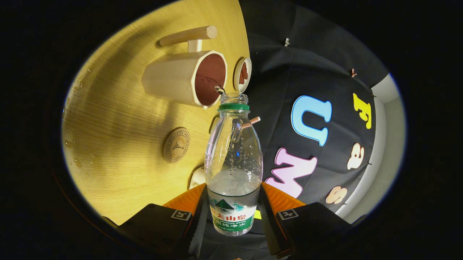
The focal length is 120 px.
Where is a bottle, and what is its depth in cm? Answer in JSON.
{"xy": [233, 165], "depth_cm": 9.8}
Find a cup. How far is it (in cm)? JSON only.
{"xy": [182, 76], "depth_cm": 8.1}
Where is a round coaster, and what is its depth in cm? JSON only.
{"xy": [175, 142], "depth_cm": 24.2}
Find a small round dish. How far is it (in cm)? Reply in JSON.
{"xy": [243, 87], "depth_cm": 58.9}
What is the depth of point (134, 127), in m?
0.130
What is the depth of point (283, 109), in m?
0.661
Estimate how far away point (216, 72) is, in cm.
12.9
